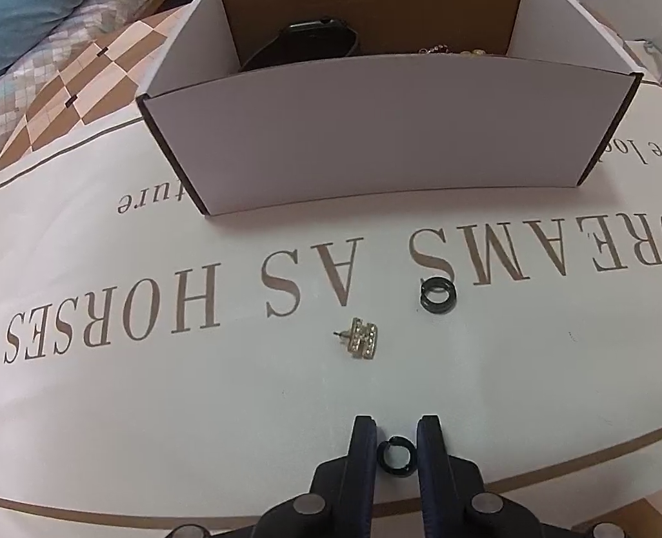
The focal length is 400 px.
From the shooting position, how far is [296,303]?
15.0 cm

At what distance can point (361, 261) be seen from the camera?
0.155 metres

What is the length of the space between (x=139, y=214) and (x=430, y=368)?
15.8 cm

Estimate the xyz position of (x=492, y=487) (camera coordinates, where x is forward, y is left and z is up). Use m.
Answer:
(0.108, -0.052, -0.072)

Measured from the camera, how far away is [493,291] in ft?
0.465

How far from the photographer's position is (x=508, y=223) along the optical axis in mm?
155

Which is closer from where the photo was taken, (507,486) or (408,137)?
(507,486)

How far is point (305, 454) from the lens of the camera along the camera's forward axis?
12.3 centimetres

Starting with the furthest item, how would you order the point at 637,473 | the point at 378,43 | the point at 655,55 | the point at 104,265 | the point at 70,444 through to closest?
the point at 655,55, the point at 378,43, the point at 104,265, the point at 70,444, the point at 637,473

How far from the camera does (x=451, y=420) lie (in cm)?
12.2

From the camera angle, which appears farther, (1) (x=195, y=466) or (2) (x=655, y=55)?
(2) (x=655, y=55)

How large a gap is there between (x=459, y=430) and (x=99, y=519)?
149mm

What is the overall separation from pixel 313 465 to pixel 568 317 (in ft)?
0.363

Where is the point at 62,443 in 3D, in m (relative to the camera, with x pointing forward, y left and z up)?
(0.135, 0.124, -0.070)

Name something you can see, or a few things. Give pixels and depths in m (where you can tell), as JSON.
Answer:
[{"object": "small black hoop earring", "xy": [395, 457]}, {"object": "open white cardboard box", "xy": [391, 137], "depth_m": 0.140}, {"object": "gold H-shaped stud earring", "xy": [363, 340], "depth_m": 0.139}, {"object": "white printed mat", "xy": [552, 376], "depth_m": 0.123}]

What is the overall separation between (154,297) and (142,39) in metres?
0.292

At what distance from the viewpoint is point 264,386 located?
0.447ft

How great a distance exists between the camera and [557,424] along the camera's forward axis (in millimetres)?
115
